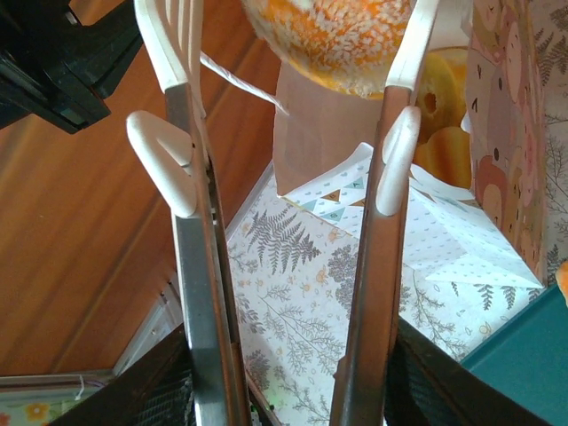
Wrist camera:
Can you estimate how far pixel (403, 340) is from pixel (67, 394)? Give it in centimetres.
76.4 cm
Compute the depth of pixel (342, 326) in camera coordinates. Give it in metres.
0.428 m
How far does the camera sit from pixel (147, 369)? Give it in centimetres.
6.3 cm
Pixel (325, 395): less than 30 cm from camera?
no
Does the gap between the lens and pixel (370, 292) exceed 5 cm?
yes
